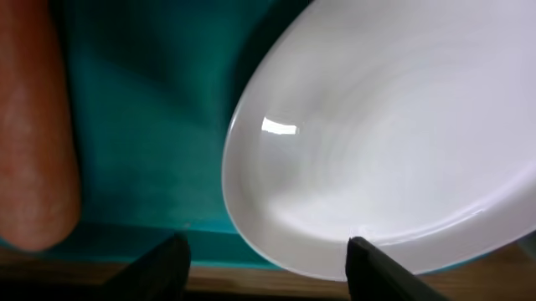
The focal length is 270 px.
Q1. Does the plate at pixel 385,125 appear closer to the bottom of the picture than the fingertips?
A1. No.

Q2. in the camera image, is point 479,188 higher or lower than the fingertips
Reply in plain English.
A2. Point 479,188 is higher in the camera image.

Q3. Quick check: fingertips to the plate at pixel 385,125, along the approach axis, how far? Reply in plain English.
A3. 4.7 cm from the fingertips.

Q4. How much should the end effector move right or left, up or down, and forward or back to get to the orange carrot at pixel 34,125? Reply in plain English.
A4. The orange carrot at pixel 34,125 is 8.0 cm to the left, 3.9 cm up and 1.6 cm forward.

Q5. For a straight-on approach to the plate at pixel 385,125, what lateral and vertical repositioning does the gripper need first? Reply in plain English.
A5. Move 5.5 cm to the right and 2.8 cm up to align with the plate at pixel 385,125.

